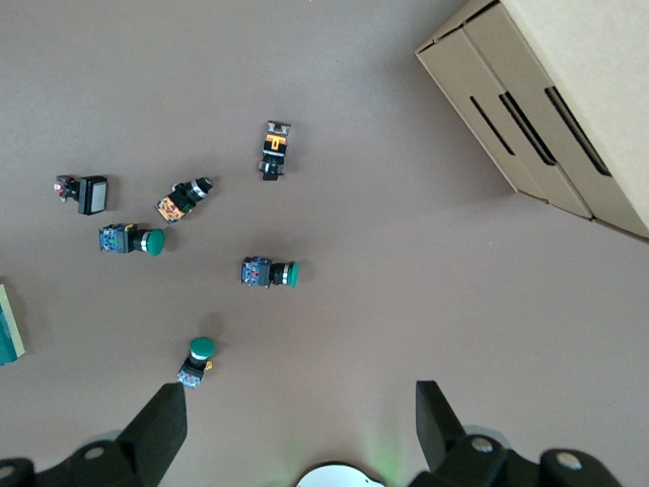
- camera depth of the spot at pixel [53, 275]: 58.1 cm
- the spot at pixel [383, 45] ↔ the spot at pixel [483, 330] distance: 45.0 cm
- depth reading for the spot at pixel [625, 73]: 27.6 cm
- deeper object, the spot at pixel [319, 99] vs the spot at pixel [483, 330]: The spot at pixel [483, 330]
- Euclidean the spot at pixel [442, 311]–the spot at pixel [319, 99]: 36.7 cm
